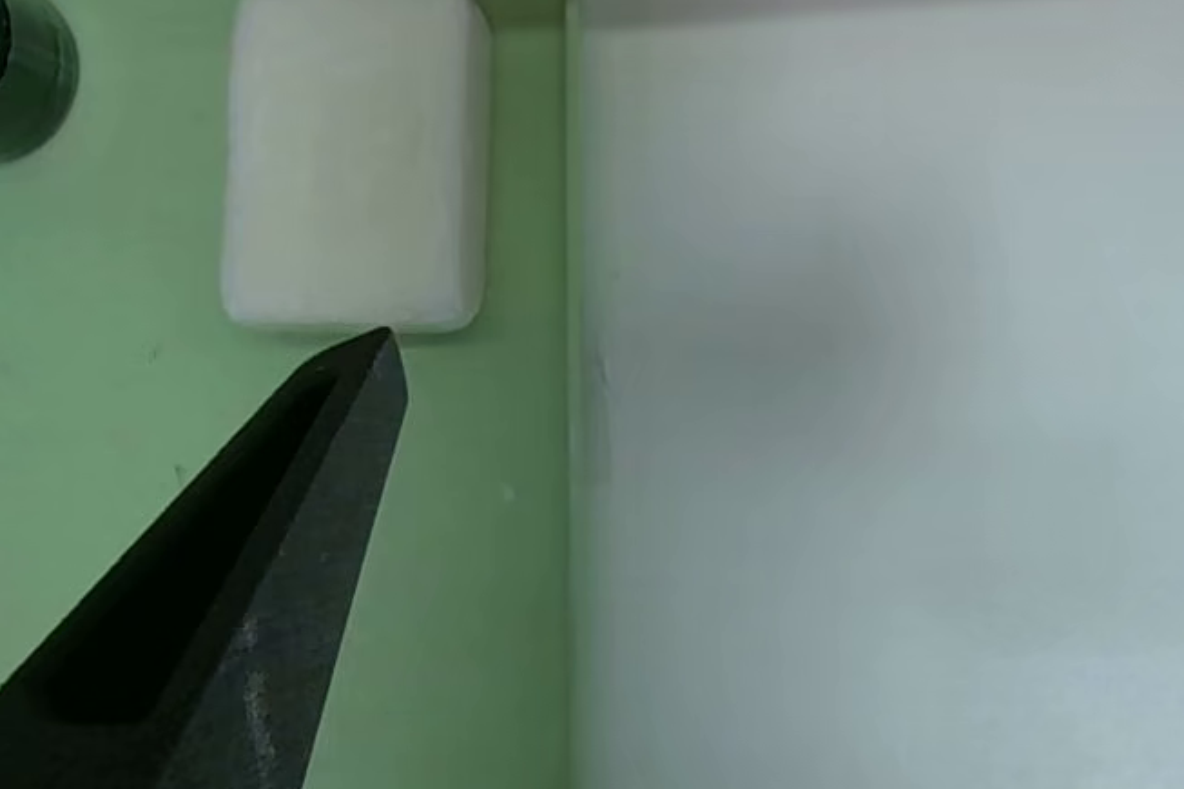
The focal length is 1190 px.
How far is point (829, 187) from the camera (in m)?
0.298
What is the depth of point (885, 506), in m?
0.287
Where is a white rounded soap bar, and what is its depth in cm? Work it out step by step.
Position in the image: (352, 240)
Opposite edges: (229, 145), (485, 154)
Apparent size = √((485 − 229)² + (154 − 145)²) = 256 px
Actual size ≈ 5.9 cm
Distance = focal length × actual size / apparent size = 1190 × 5.9 / 256 = 27.4 cm
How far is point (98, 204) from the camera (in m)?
0.314
